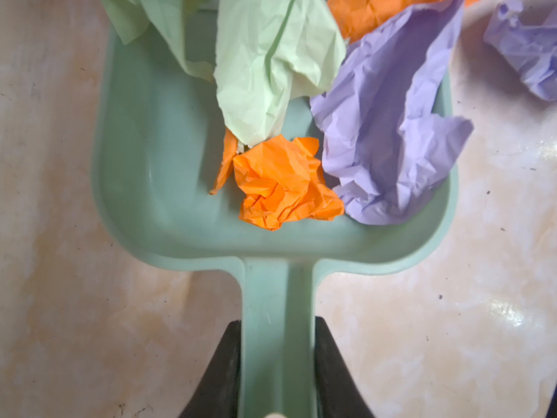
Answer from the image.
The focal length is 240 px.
Looking at this photo, what's the depth of the teal dustpan at (x=147, y=160)? Answer: about 112 millimeters
Looking at this photo, what's the depth of the point at (x=331, y=96)? Answer: about 108 millimeters
Looking at this photo, what's the depth of the point at (x=309, y=264)? Answer: about 83 millimeters
Looking at this photo, what's the depth of the point at (x=225, y=191)? Answer: about 116 millimeters
Looking at this photo, what's the depth of the point at (x=458, y=384)? Answer: about 147 millimeters
Looking at this photo, what's the depth of the point at (x=505, y=296)? Answer: about 143 millimeters
what is distance of the point at (x=531, y=357) to the camera Answer: about 149 millimeters
Could you work out the distance between the point at (x=505, y=296) and the teal dustpan at (x=147, y=160)? Answer: about 205 millimeters
